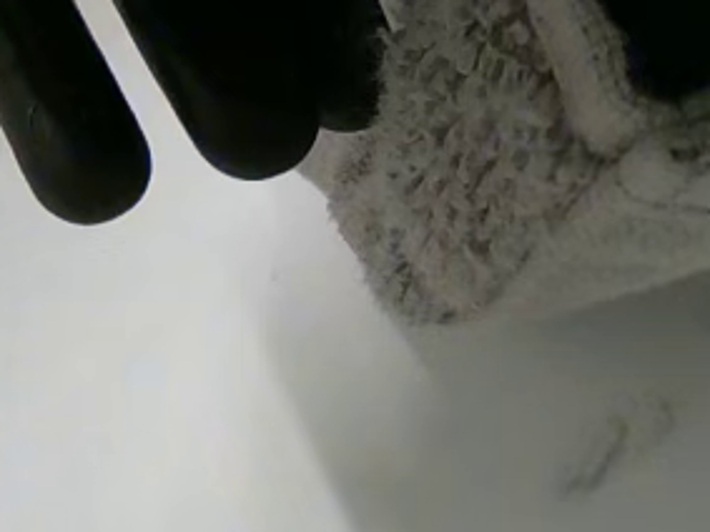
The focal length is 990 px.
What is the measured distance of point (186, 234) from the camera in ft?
1.139

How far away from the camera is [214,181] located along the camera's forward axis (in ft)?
1.173

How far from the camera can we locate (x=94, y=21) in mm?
584

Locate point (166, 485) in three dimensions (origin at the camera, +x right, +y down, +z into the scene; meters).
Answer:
(-0.051, 0.059, 0.271)

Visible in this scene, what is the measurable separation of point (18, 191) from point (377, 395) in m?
0.317

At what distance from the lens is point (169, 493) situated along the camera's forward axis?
26.8 centimetres

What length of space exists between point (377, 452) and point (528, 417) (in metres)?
0.039

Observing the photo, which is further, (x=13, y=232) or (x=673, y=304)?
(x=13, y=232)

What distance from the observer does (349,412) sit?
237 mm

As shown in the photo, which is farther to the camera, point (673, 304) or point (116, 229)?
point (116, 229)

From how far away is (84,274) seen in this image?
1.264 feet

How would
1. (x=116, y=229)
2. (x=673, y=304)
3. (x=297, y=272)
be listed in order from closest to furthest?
(x=673, y=304) < (x=297, y=272) < (x=116, y=229)

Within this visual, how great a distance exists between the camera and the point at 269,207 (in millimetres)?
319

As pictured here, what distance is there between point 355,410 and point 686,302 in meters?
0.084

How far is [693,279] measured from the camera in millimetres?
190

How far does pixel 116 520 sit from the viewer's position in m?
0.279

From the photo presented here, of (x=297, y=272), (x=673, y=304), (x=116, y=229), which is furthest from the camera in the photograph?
(x=116, y=229)

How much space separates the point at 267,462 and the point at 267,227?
8.8 cm

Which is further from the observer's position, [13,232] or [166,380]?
[13,232]

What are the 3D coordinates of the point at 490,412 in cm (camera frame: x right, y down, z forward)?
(2.8, 3.0, 20.7)

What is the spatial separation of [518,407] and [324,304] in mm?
80

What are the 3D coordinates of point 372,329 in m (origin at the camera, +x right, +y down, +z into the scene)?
(0.004, 0.016, 0.249)

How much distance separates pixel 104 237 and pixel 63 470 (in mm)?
110
